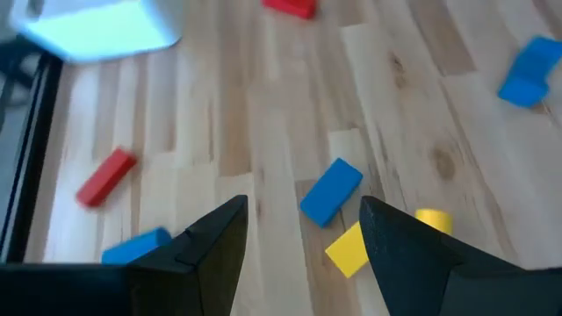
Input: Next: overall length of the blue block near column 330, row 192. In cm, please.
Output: That's around 6.2 centimeters.
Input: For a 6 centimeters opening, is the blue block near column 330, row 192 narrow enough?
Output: yep
